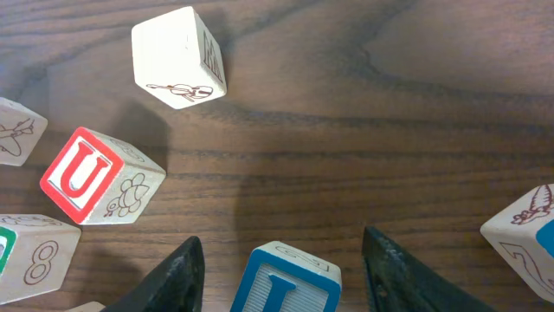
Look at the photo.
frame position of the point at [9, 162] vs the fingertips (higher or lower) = higher
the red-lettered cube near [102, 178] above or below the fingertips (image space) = above
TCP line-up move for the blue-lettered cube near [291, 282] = 0.2 inches right, 0.0 inches down
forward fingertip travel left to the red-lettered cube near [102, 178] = 0.9 inches
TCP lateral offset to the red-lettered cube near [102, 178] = 2.6 inches left
